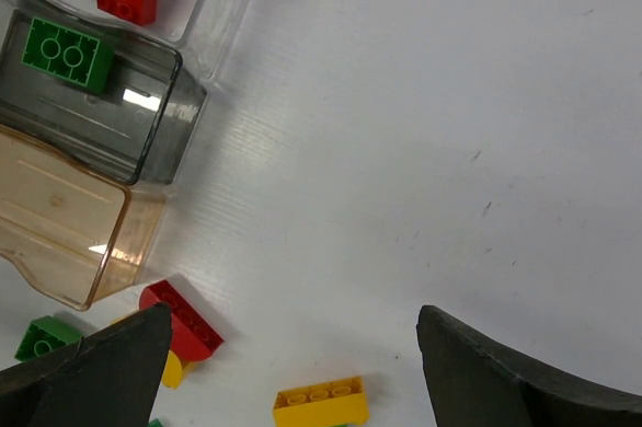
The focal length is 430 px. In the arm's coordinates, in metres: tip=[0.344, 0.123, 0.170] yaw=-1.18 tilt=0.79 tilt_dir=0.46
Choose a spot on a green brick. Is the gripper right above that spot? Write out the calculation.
Green brick: pixel (76, 57)
Spot straight below the gripper: (318, 267)
Gap right in the picture ≈ -0.162 m
Gap up in the picture ≈ 0.142 m
Picture right, in the arm's axes = (cos(yaw), sin(yaw)) = (cos(-1.18), sin(-1.18)) = (0.381, -0.925)
Picture up, in the arm's axes = (-sin(yaw), cos(yaw)) = (0.925, 0.381)
Move = gap right × picture right + gap up × picture up = -0.162 × (0.381, -0.925) + 0.142 × (0.925, 0.381) = (0.070, 0.204) m
New position = tip + move = (0.344, 0.123) + (0.070, 0.204) = (0.414, 0.327) m
Length of the move = √(0.070² + 0.204²) = 0.216 m
Lined up (within 0.02 m)? 0.216 ≥ 0.02, so no
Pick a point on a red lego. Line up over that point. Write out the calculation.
Red lego: pixel (195, 339)
Spot straight below the gripper: (318, 267)
Gap right in the picture ≈ -0.080 m
Gap up in the picture ≈ -0.047 m
Picture right, in the arm's axes = (cos(yaw), sin(yaw)) = (cos(-1.18), sin(-1.18)) = (0.381, -0.925)
Picture up, in the arm's axes = (-sin(yaw), cos(yaw)) = (0.925, 0.381)
Move = gap right × picture right + gap up × picture up = -0.080 × (0.381, -0.925) + (-0.047) × (0.925, 0.381) = (-0.074, 0.056) m
New position = tip + move = (0.344, 0.123) + (-0.074, 0.056) = (0.270, 0.179) m
Length of the move = √((-0.074)² + 0.056²) = 0.093 m
Already lined up (within 0.02 m)? 0.093 ≥ 0.02, so no
